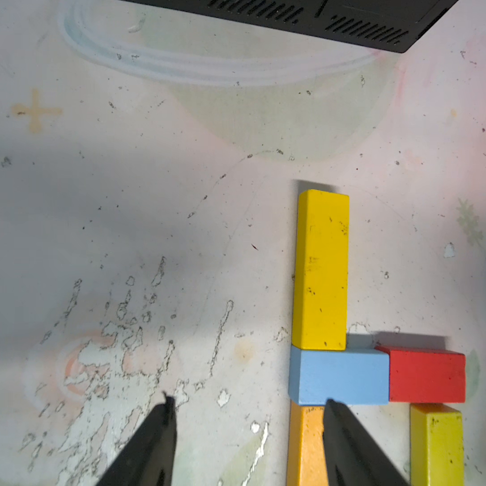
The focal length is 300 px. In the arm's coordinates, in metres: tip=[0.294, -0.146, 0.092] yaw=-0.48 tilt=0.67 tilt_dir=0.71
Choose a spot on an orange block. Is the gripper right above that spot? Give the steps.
Orange block: pixel (305, 446)
Where the gripper would land: (210, 344)
Offset right in the image ≈ 0.052 m
Offset up in the image ≈ -0.052 m
Image right, in the arm's axes = (cos(yaw), sin(yaw)) = (cos(-0.48), sin(-0.48)) = (0.887, -0.462)
Image up, in the arm's axes = (-sin(yaw), cos(yaw)) = (0.462, 0.887)
Move = offset right * image right + offset up * image up = 0.052 * (0.887, -0.462) + (-0.052) * (0.462, 0.887) = (0.022, -0.070) m
New position = tip + move = (0.294, -0.146) + (0.022, -0.070) = (0.316, -0.216) m
Distance to move = sqrt(0.022^2 + (-0.070)^2) = 0.073 m
Lined up (within 0.02 m)? 0.073 >= 0.02, so no
